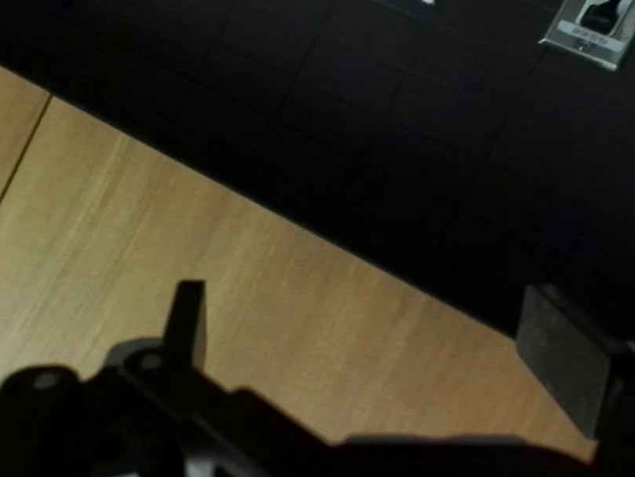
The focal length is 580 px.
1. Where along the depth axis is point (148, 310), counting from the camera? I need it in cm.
24.9
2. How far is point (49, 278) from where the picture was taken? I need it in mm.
255
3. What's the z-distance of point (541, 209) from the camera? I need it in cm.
52.1
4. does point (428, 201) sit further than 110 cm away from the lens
nope
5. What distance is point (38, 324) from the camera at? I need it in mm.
255
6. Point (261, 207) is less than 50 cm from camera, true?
yep
